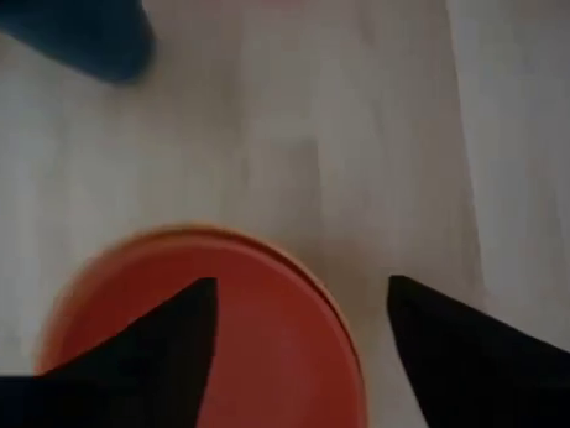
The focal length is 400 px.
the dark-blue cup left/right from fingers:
Left 100 millimetres
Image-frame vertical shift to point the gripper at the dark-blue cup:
Up
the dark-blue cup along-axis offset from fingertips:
132 millimetres
